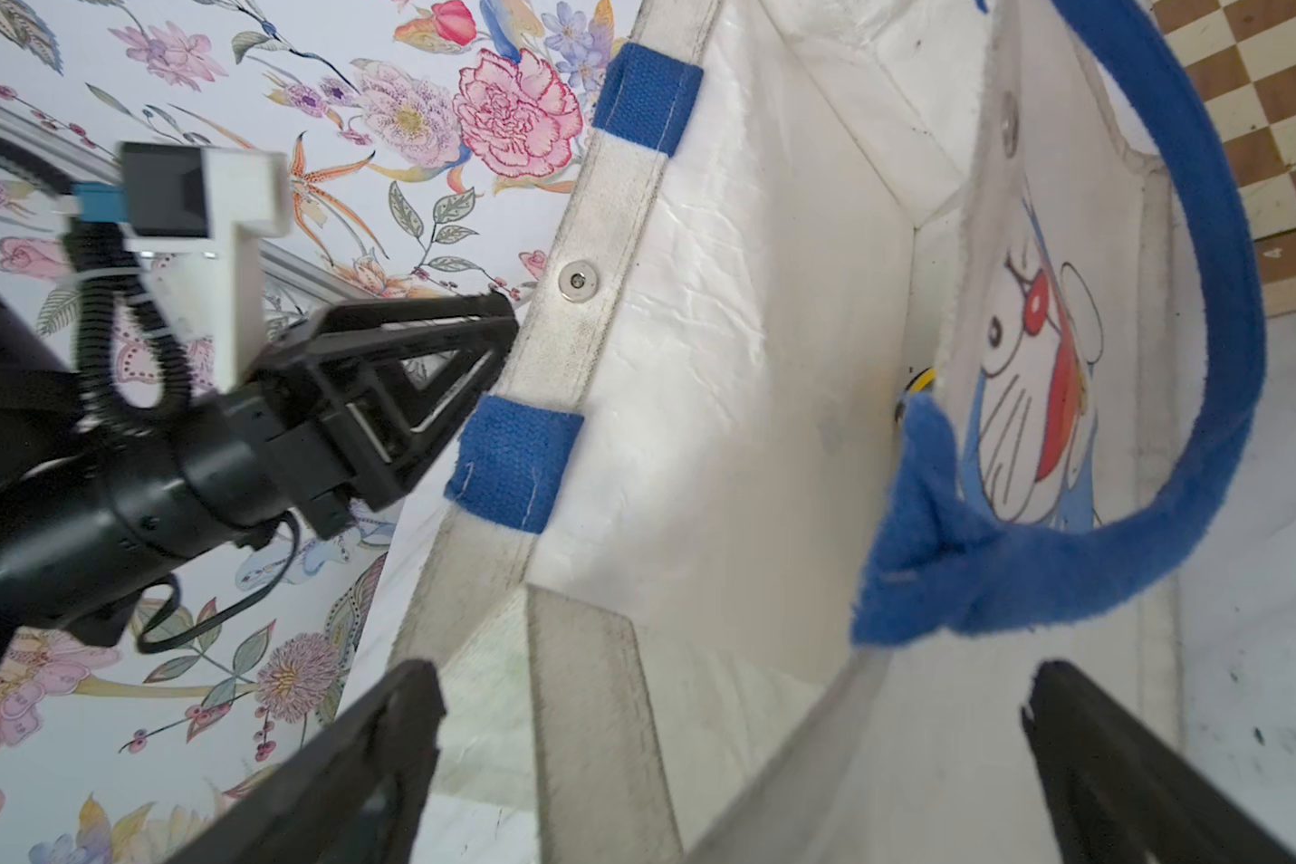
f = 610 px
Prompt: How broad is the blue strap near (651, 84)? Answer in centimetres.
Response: 3.6

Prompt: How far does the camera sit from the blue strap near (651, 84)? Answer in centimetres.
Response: 24.6

